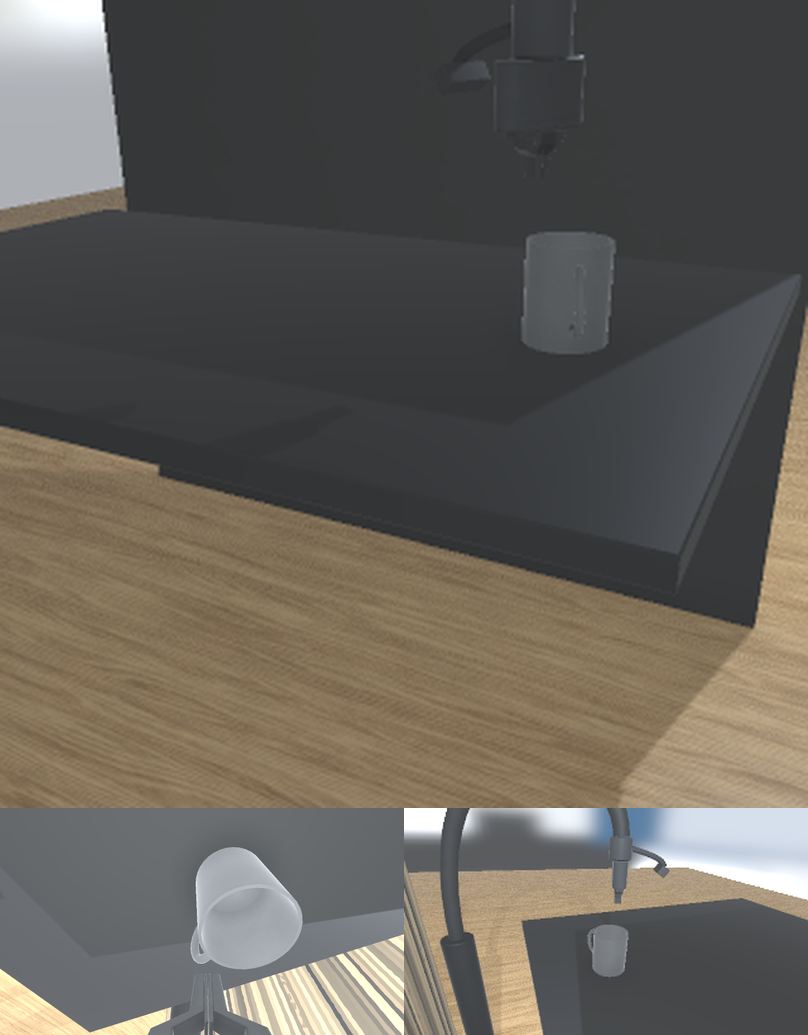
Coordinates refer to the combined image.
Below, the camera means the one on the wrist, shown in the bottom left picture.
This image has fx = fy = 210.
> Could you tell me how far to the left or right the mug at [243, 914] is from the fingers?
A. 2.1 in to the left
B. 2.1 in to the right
B
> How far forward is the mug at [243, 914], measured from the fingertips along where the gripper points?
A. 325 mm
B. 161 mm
B
